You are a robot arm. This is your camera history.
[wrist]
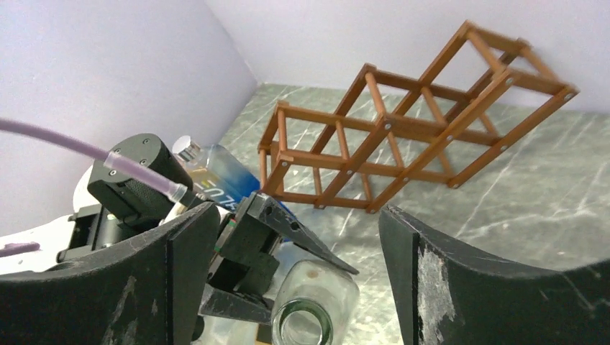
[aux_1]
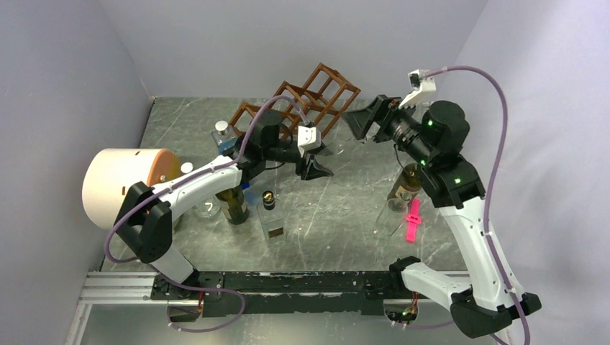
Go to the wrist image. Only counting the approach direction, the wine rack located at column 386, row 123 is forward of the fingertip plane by 23.7 centimeters.
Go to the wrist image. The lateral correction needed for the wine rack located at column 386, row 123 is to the right.
